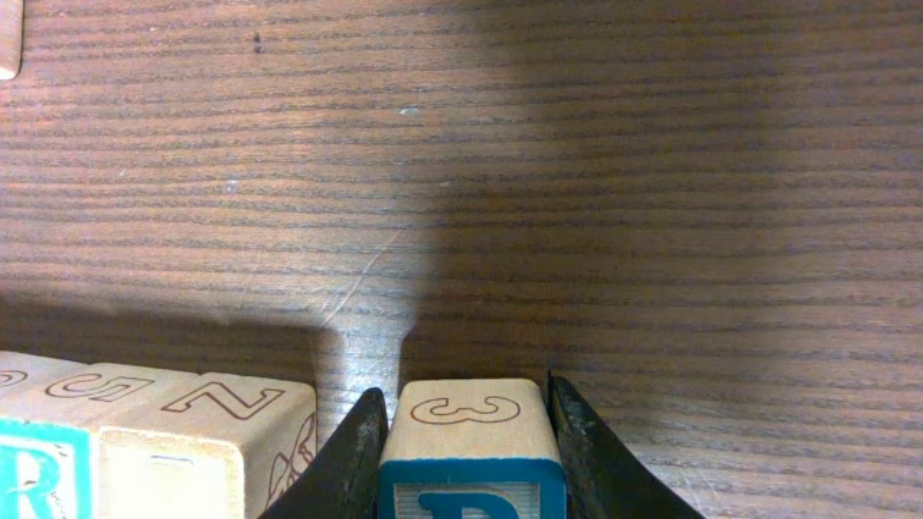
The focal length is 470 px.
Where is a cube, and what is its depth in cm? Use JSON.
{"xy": [469, 456], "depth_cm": 7.1}
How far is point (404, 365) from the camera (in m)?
0.107
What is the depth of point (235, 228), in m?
0.110
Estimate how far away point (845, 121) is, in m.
0.089
